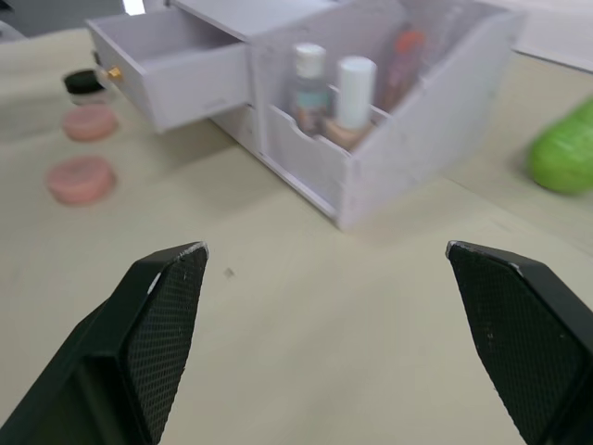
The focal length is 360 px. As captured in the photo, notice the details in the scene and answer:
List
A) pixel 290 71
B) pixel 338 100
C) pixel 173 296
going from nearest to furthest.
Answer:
pixel 173 296 → pixel 338 100 → pixel 290 71

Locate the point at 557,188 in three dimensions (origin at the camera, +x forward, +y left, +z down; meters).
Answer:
(0.320, -0.231, -0.026)

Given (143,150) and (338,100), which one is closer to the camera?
(338,100)

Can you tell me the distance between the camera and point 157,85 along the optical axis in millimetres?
260

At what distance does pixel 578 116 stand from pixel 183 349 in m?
0.350

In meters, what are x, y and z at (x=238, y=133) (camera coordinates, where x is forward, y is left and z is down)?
(0.367, 0.058, -0.085)

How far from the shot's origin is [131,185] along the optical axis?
33.5 cm

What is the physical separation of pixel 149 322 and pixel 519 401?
73 mm

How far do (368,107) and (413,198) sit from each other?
109 mm

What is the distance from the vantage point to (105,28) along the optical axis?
1.103 feet

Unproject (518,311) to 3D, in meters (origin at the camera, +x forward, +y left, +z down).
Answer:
(0.071, -0.044, 0.018)

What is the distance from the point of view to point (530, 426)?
0.224 feet

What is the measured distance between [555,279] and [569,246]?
270 millimetres

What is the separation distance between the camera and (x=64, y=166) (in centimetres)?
33.5

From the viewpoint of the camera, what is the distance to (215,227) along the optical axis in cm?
29.7

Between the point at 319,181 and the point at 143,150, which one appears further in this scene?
the point at 143,150

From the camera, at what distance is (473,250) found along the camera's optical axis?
8.9cm

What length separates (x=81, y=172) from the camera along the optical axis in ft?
1.081

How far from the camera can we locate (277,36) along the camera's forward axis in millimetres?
287

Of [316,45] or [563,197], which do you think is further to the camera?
[563,197]

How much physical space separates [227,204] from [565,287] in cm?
27.5

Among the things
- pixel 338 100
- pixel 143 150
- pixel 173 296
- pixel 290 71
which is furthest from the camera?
pixel 143 150

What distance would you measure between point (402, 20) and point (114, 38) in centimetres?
27.7
